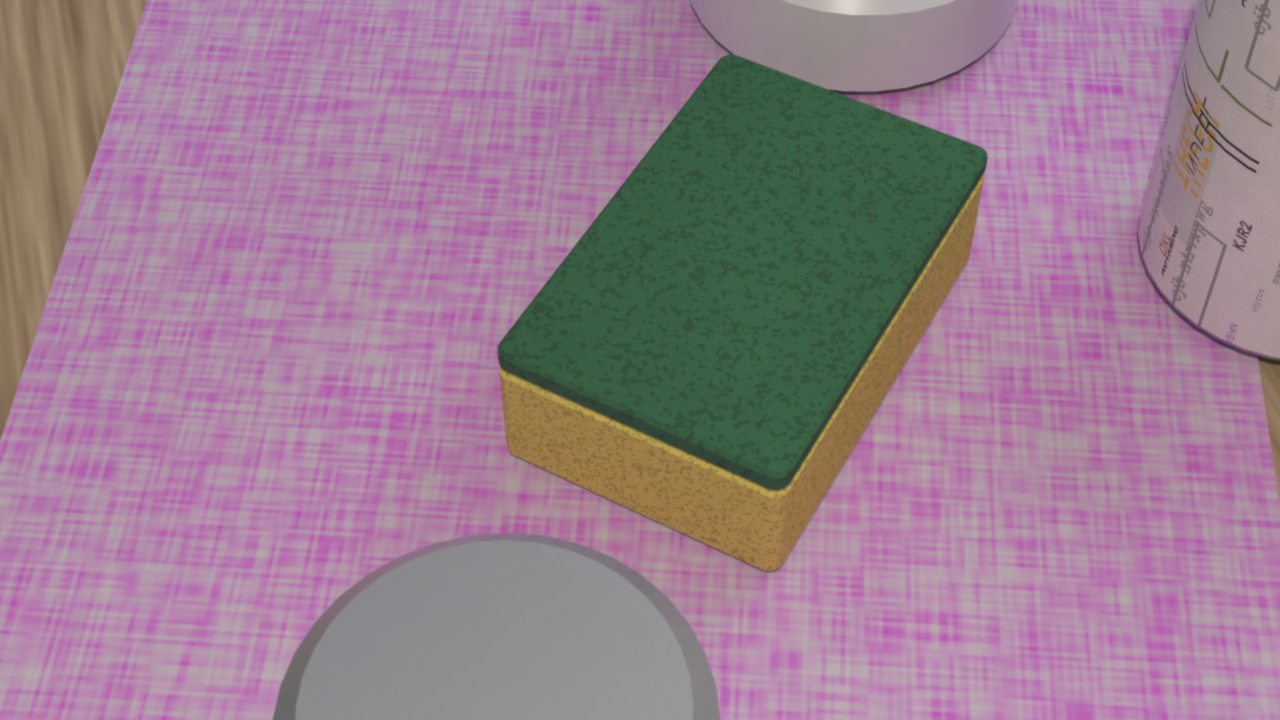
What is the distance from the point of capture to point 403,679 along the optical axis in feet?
0.975

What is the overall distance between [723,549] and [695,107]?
0.110m

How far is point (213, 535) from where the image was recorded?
459mm

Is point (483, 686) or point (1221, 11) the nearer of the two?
point (483, 686)

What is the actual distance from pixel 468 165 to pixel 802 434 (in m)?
0.147

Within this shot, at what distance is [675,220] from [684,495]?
0.066m

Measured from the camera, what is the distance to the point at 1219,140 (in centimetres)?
45.1

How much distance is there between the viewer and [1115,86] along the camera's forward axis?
54.9 cm

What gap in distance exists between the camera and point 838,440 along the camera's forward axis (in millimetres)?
453

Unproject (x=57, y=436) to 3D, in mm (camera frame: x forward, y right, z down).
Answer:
(477, -138, 18)

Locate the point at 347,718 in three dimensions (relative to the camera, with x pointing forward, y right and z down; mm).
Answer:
(293, -42, 52)

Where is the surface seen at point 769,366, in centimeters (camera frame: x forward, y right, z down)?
(44.0, 2.8, 0.1)

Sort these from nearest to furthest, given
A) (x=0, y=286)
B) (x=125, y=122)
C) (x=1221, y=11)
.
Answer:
1. (x=1221, y=11)
2. (x=0, y=286)
3. (x=125, y=122)

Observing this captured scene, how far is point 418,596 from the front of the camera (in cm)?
30.6

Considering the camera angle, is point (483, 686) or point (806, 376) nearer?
point (483, 686)

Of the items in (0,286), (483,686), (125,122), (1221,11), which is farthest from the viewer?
(125,122)

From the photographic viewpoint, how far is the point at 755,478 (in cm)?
42.5

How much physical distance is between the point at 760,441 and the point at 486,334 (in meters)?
0.096

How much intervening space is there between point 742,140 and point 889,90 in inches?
3.20

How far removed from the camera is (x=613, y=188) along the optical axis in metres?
0.526

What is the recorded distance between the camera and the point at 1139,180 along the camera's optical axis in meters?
0.527

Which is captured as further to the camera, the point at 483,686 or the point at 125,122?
the point at 125,122

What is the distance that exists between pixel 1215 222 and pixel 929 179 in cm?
6.6
